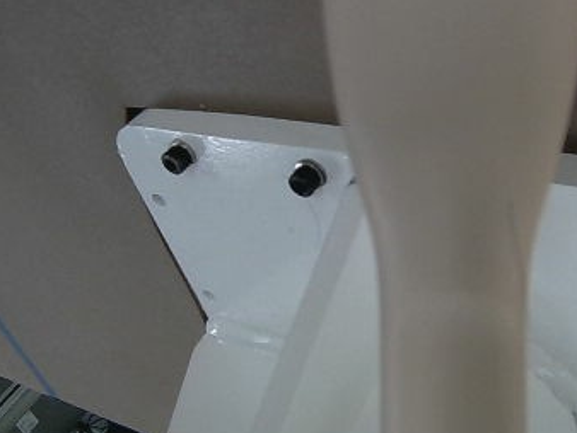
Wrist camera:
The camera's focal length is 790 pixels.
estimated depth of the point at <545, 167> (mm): 154
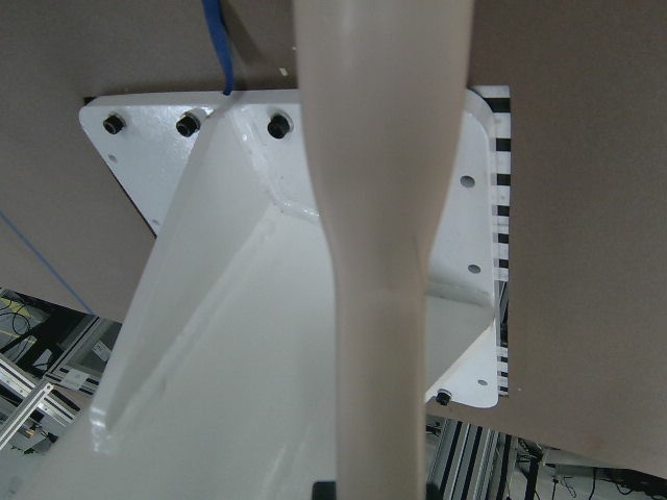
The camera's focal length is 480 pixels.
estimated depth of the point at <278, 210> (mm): 285
